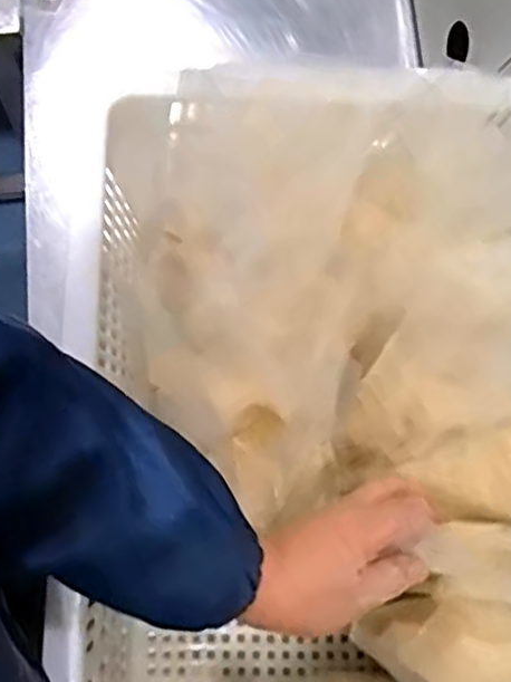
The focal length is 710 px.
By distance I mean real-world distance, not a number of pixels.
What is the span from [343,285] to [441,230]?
0.254 feet

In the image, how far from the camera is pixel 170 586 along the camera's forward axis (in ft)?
1.30

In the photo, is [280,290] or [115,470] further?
[280,290]

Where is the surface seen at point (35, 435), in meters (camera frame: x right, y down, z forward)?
(-0.107, 0.045, 0.346)

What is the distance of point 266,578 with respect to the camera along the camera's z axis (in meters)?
0.42

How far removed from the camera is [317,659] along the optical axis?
621 mm

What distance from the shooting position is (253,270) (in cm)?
50.3

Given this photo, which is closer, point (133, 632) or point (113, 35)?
point (133, 632)

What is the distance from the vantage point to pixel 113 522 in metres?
0.37

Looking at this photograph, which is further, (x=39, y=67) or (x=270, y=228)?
(x=39, y=67)

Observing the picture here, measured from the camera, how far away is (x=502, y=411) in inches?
21.34

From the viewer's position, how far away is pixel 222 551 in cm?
39.3

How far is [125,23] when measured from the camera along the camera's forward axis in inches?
26.90

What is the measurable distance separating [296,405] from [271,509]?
7.2 centimetres

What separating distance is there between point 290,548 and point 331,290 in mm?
174

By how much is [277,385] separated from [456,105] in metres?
0.24

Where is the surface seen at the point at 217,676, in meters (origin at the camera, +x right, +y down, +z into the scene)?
(-0.034, 0.257, 0.613)

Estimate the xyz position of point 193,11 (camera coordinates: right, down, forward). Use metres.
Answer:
(-0.063, -0.346, 0.701)

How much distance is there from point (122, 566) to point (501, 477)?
0.927ft

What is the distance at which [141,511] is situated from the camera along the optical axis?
14.52 inches

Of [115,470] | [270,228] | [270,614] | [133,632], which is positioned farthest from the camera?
[133,632]

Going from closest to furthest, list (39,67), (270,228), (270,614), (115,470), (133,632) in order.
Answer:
(115,470) < (270,614) < (270,228) < (133,632) < (39,67)

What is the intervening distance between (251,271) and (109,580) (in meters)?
0.22
